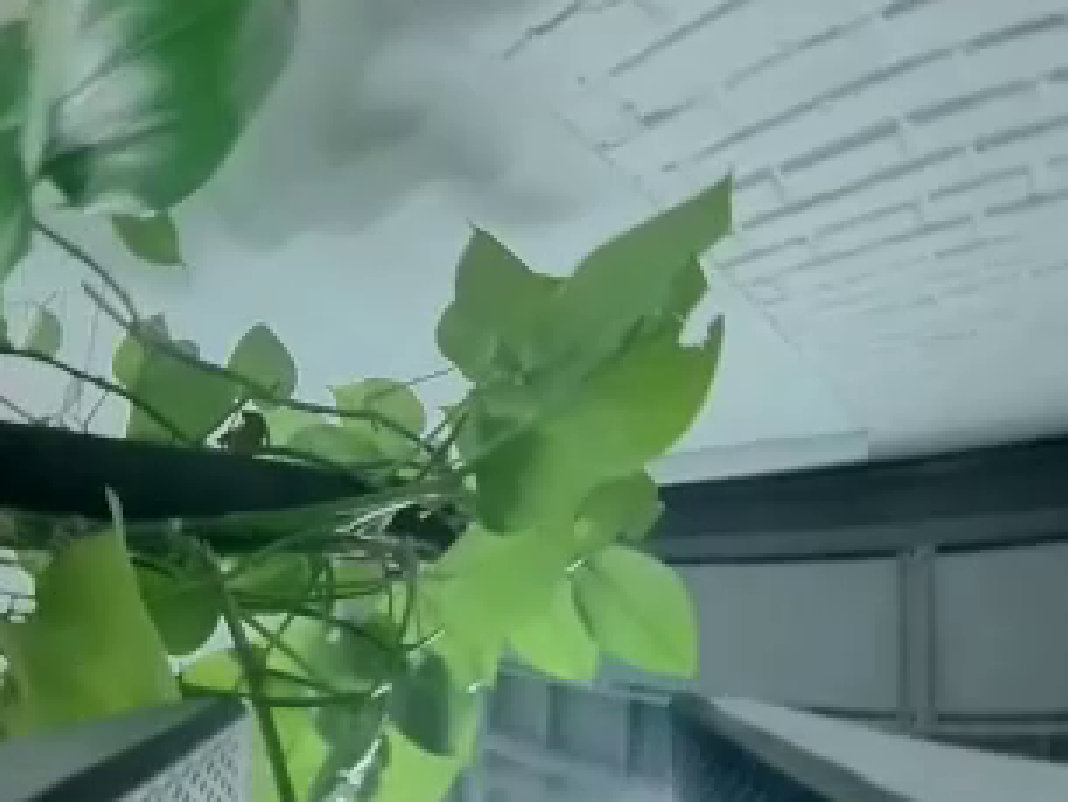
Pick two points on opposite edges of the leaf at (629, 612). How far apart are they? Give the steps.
Actual span ≈ 12.3 cm
Endpoints: (579, 612), (691, 612)
Span in pixels = 691 − 579 = 112 px
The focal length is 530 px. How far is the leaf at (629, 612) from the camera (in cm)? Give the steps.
Depth = focal length × actual span ÷ span in pixels = 530 × 12.3 ÷ 112 = 58.2 cm
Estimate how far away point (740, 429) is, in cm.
139.3
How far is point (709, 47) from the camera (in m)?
0.32
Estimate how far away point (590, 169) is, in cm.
47.1
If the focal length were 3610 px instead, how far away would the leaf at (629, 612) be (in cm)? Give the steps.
Depth = focal length × actual span ÷ span in pixels = 3610 × 12.3 ÷ 112 = 396.5 cm
